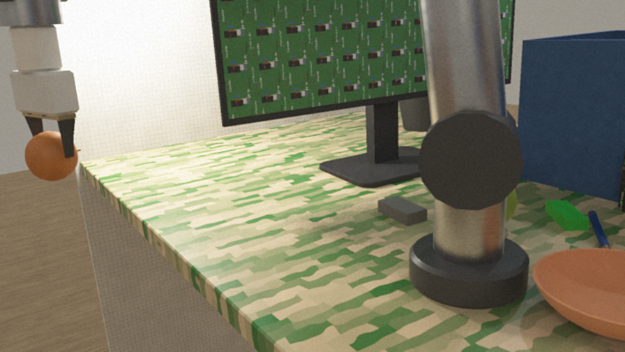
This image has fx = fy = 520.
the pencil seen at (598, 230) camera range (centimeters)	62
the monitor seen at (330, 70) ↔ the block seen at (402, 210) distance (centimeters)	28
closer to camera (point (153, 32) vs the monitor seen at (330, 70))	monitor seen at (330, 70)
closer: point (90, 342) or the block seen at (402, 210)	block seen at (402, 210)
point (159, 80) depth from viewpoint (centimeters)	120
